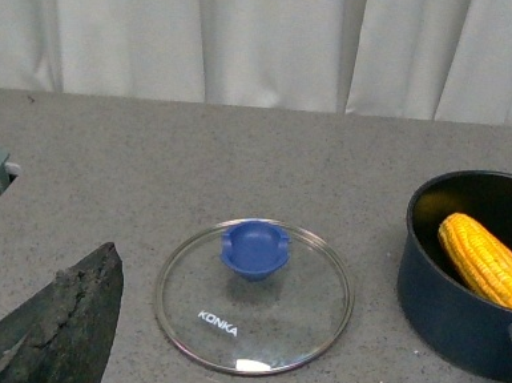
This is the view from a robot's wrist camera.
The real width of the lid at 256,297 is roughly 16.9 cm.
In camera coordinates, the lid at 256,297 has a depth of 45.6 cm.
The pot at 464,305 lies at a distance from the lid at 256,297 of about 17.4 cm.
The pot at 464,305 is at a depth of 37.2 cm.
